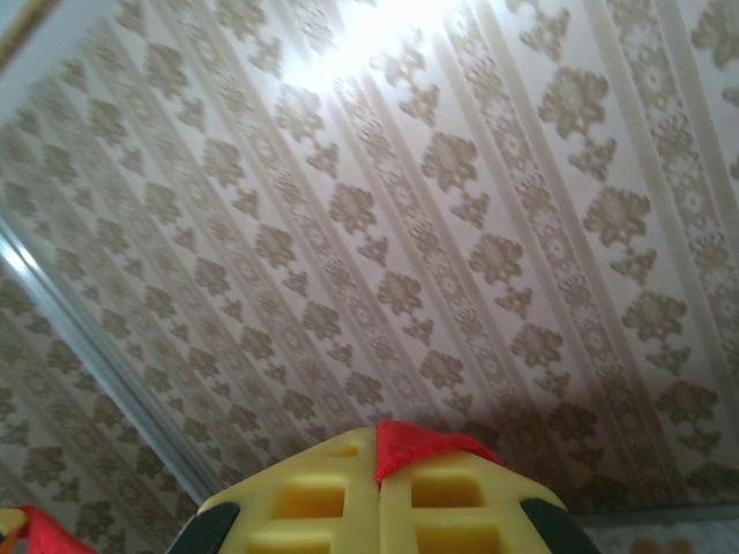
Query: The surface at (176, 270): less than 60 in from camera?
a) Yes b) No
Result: a) Yes
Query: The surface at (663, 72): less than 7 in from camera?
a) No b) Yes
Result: a) No
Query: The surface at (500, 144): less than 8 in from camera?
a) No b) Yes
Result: a) No
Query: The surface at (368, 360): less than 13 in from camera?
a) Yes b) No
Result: b) No
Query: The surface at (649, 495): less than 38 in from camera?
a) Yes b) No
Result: a) Yes
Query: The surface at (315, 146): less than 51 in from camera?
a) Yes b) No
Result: a) Yes
